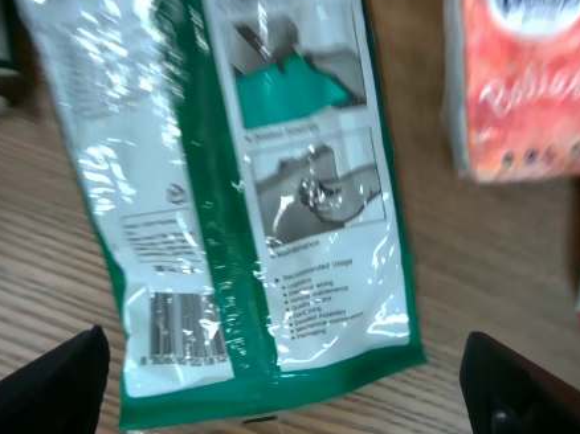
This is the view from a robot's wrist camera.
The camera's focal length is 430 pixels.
If the orange Kleenex tissue pack seen at (x=534, y=11) tows the packet seen at (x=207, y=56) behind it, which way is the pair heading in the image, left or right?
Right.
To bring the orange Kleenex tissue pack seen at (x=534, y=11) horizontally closer to the packet seen at (x=207, y=56), is moving it rightward in the image the wrong way?
Yes.
